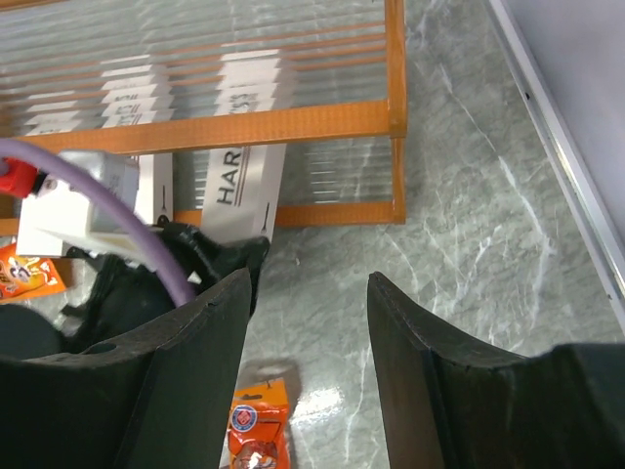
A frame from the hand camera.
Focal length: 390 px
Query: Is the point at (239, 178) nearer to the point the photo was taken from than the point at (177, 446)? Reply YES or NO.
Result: NO
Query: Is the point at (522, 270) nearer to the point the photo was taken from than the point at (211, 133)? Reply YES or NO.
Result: NO
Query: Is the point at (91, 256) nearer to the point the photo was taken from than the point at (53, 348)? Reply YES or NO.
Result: NO
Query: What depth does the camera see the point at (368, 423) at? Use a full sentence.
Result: Relative to the camera, the point at (368, 423) sits at a depth of 37.0 centimetres.
